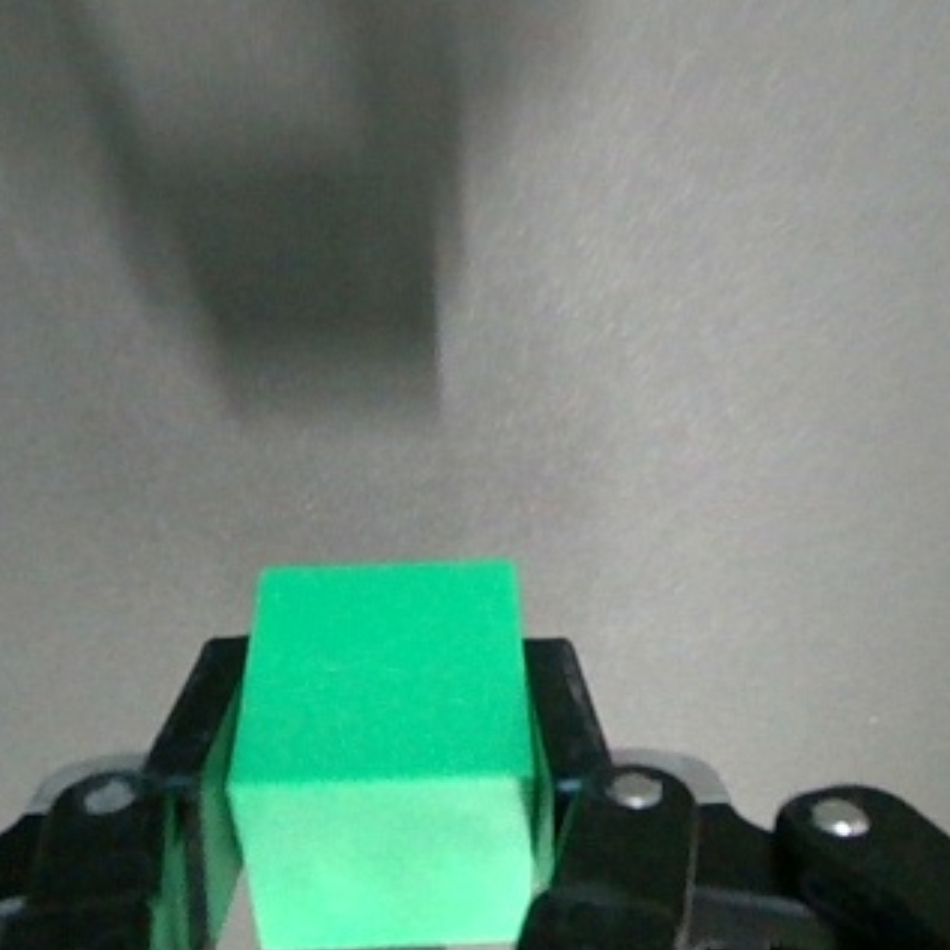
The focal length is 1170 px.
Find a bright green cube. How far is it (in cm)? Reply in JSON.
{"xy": [382, 759], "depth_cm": 13.1}
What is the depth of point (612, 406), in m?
0.21
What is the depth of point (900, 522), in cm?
22.6
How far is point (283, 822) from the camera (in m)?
0.13
